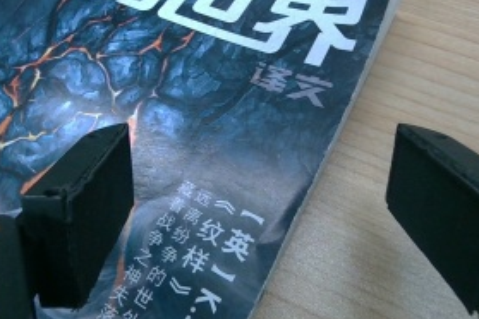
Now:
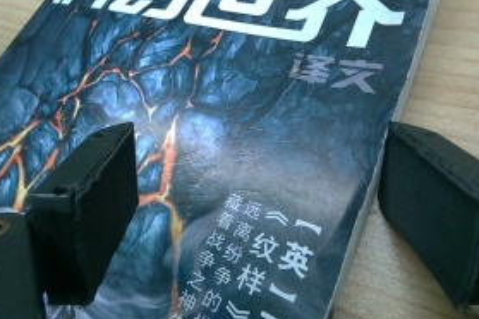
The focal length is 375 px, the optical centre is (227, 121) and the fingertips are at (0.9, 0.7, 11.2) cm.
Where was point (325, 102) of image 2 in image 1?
[279, 109]
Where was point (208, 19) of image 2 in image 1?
[181, 18]
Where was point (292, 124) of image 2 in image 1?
[248, 125]
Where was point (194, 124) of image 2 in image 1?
[156, 113]
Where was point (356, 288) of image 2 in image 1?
[284, 275]
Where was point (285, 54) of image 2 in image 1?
[249, 61]
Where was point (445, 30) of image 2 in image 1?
[384, 66]
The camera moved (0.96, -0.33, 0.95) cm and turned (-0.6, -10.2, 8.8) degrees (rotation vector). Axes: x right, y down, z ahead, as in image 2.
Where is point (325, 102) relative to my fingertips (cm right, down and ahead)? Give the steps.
In image 1: (279, 109)
Lens distortion: small
With the camera's turn undone = (279, 109) rotated by (0.6, 10.2, -8.8) degrees = (346, 91)
Parallax in x = 346 - 325 = 21 px
Pixels from centre = 346 - 227 = 119 px
Depth = (focal length * move right - pixels from centre * move ahead) / parallax = (375 * 0.96 - 119 * 0.95) / 21 = (360 - 113.05) / 21 = 246.95 / 21 = 11.8 cm
Right of the camera = (x - centre x) * depth / focal length = (325 - 227) * 11.8 / 375 = 3.1 cm
Down from the camera = (y - centre y) * depth / focal length = (102 - 121) * 11.8 / 375 = -0.6 cm
From the fingertips = (right, down, depth) - fingertips = (3.1, -0.6, 11.8) - (0.9, 0.7, 11.2) = (2.2, -1.3, 0.6) cm
Between the fingers? maybe
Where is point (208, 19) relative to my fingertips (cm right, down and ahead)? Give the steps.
In image 1: (181, 18)
Lens distortion: small
With the camera's turn undone = (181, 18) rotated by (0.6, 10.2, -8.8) degrees = (232, 18)
Parallax in x = 232 - 208 = 24 px
Pixels from centre = 232 - 227 = 5 px
Depth = (focal length * move right - pixels from centre * move ahead) / parallax = (375 * 0.96 - 5 * 0.95) / 24 = (360 - 4.75) / 24 = 355.25 / 24 = 14.8 cm
Right of the camera = (x - centre x) * depth / focal length = (208 - 227) * 14.8 / 375 = -0.7 cm
Down from the camera = (y - centre y) * depth / focal length = (19 - 121) * 14.8 / 375 = -4.0 cm
From the fingertips = (right, down, depth) - fingertips = (-0.7, -4.0, 14.8) - (0.9, 0.7, 11.2) = (-1.6, -4.7, 3.6) cm
Between the fingers? no
